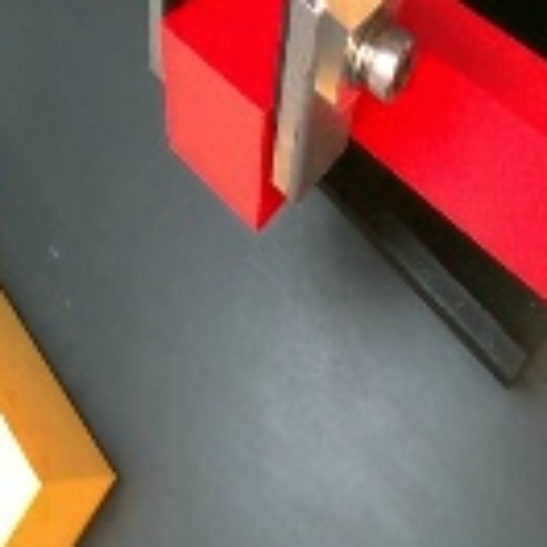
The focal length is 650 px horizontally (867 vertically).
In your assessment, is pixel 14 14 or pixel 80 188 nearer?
pixel 80 188

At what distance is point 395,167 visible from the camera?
0.539ft

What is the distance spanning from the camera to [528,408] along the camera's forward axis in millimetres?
224

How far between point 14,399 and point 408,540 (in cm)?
14.5

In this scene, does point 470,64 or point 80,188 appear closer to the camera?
point 470,64

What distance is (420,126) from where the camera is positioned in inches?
6.23

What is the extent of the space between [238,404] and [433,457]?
0.07 meters

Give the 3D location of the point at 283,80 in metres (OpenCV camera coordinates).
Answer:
(0.002, -0.030, 0.133)

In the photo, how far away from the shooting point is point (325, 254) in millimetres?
250

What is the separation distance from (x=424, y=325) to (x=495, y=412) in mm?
31

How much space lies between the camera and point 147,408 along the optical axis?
0.26 metres

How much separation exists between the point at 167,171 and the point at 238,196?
0.12m

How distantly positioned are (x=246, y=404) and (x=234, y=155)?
11.3 centimetres

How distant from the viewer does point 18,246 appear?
0.959 ft

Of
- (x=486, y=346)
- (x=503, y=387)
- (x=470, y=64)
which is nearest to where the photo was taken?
(x=470, y=64)

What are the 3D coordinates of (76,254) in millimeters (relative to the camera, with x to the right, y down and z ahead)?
(-88, -6, 282)

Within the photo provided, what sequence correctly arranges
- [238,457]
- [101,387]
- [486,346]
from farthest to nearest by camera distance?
[101,387]
[238,457]
[486,346]

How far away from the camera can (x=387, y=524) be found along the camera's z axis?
9.14 inches

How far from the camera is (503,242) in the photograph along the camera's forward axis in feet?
0.51

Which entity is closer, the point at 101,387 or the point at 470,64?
the point at 470,64

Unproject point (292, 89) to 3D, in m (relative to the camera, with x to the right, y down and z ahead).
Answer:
(0.004, -0.028, 0.131)

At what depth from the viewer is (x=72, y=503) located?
0.24 metres

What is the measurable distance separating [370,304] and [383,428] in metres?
0.03
